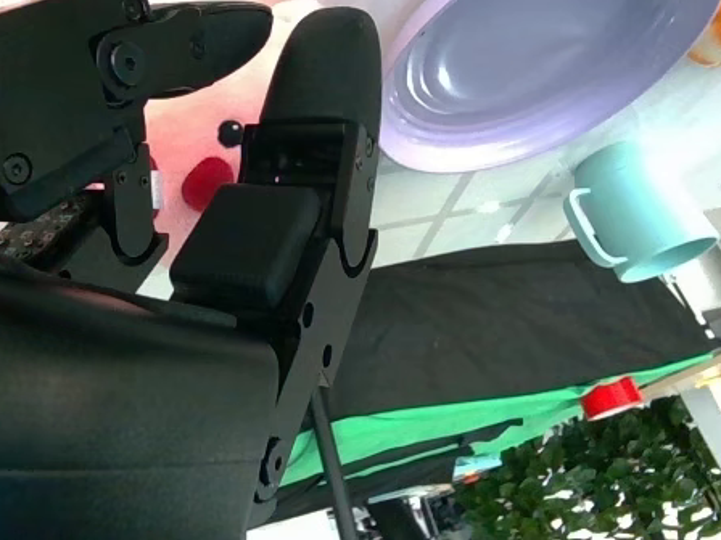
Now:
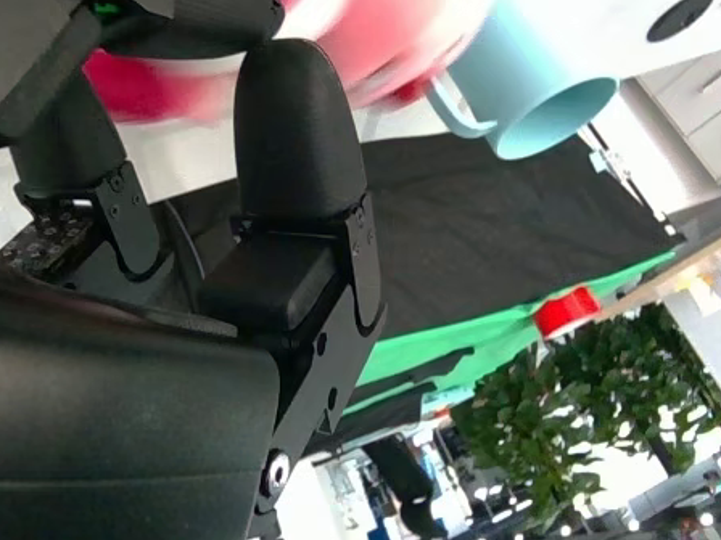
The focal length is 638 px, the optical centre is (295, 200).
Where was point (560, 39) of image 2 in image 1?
[679, 204]
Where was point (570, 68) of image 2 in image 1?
[685, 227]
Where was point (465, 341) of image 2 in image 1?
[519, 413]
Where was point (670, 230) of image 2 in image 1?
[709, 334]
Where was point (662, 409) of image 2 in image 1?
[666, 504]
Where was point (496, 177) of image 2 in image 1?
[559, 270]
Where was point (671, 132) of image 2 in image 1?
hidden
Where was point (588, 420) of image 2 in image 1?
[589, 506]
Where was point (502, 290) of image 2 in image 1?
[558, 371]
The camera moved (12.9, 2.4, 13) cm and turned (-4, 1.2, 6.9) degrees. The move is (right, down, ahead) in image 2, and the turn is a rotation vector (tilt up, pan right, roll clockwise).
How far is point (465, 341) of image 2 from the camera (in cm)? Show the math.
In image 1: (519, 413)
Lens distortion: small
Without the rotation = (519, 413) rotated by (4, -1.2, -6.9) degrees = (521, 337)
Shift in x = 521 - 465 = 56 px
Pixels from centre = 521 - 295 = 226 px
Depth = (focal length * move right - pixels from centre * move ahead) / shift = (638 * 12.9 - 226 * 13) / 56 = (8230.2 - 2938) / 56 = 5292.2 / 56 = 94.5 cm
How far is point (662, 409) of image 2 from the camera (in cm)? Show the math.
In image 1: (666, 504)
Lens distortion: small
Without the rotation = (666, 504) rotated by (4, -1.2, -6.9) degrees = (668, 404)
Shift in x = 668 - 662 = 6 px, too small to triangulate
Estimated depth: about 422.5 cm
